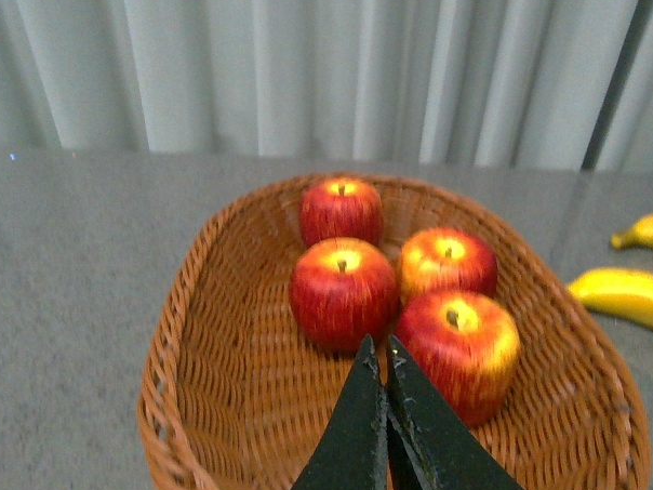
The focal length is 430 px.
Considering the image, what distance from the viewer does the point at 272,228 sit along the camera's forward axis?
0.382 meters

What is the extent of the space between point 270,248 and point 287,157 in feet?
1.020

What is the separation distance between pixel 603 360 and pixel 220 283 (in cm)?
23.3

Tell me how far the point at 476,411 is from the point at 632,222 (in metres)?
0.409

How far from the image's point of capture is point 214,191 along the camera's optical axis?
1.763 ft

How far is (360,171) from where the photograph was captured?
2.030 feet

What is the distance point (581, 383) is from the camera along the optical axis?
0.216 meters

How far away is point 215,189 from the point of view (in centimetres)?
54.4

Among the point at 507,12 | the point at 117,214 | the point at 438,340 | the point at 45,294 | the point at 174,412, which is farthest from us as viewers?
the point at 507,12

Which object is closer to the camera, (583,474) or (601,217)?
(583,474)

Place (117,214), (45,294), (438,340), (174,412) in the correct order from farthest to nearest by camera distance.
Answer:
(117,214) > (45,294) > (438,340) > (174,412)

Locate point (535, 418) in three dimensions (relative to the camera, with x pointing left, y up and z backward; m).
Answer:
(-0.114, -0.095, -0.232)

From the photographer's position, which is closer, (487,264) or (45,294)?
(487,264)

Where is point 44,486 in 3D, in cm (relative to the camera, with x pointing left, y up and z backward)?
(14.5, -12.4, -21.9)

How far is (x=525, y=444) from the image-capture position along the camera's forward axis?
22.7 centimetres

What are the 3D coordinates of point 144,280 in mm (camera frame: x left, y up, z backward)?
(159, -31, -376)

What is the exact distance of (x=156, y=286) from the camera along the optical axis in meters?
0.368

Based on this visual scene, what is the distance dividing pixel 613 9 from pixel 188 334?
2.033 feet

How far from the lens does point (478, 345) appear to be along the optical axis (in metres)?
0.213

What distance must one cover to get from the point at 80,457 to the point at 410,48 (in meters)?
0.582

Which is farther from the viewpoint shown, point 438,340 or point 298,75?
point 298,75

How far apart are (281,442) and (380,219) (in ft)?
0.623

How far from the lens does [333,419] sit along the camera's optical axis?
0.223ft
